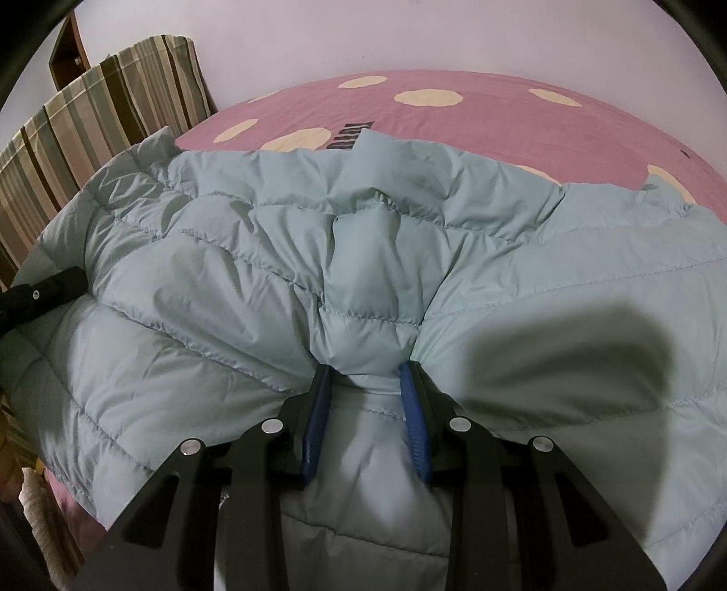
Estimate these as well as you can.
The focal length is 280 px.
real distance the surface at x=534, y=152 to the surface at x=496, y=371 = 24.5 cm
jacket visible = yes
